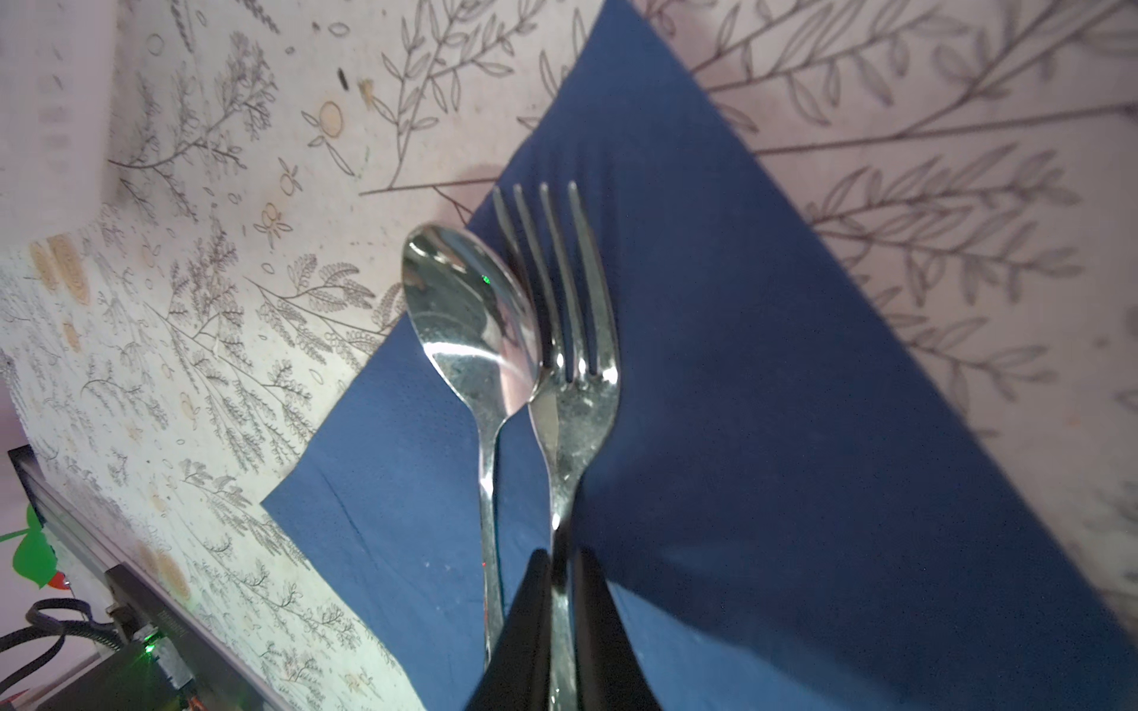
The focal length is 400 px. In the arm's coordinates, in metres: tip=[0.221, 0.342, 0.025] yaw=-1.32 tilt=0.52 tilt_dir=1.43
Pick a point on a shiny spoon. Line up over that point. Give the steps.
Shiny spoon: pixel (468, 302)
Going straight down, the gripper lands at: (569, 557)
Gap right in the picture ~ -0.020 m
Gap up in the picture ~ 0.061 m
Picture right, in the arm's axes = (cos(yaw), sin(yaw)) = (cos(-1.32), sin(-1.32)) = (0.248, -0.969)
Picture up, in the arm's axes = (-sin(yaw), cos(yaw)) = (0.969, 0.248)
Move = gap right * picture right + gap up * picture up = -0.020 * (0.248, -0.969) + 0.061 * (0.969, 0.248) = (0.054, 0.035) m
Target = tip + move = (0.221, 0.342) + (0.054, 0.035) = (0.275, 0.377) m
Distance to move = sqrt(0.054**2 + 0.035**2) = 0.064 m
Lined up before the move (within 0.02 m)? 0.064 >= 0.02, so no
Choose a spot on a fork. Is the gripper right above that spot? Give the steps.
Fork: pixel (575, 401)
Going straight down, the gripper lands at: (569, 557)
Gap right in the picture ~ 0.001 m
Gap up in the picture ~ 0.040 m
Picture right, in the arm's axes = (cos(yaw), sin(yaw)) = (cos(-1.32), sin(-1.32)) = (0.248, -0.969)
Picture up, in the arm's axes = (-sin(yaw), cos(yaw)) = (0.969, 0.248)
Move = gap right * picture right + gap up * picture up = 0.001 * (0.248, -0.969) + 0.040 * (0.969, 0.248) = (0.039, 0.009) m
Target = tip + move = (0.221, 0.342) + (0.039, 0.009) = (0.260, 0.351) m
Distance to move = sqrt(0.039**2 + 0.009**2) = 0.040 m
Lined up (within 0.02 m)? 0.040 >= 0.02, so no
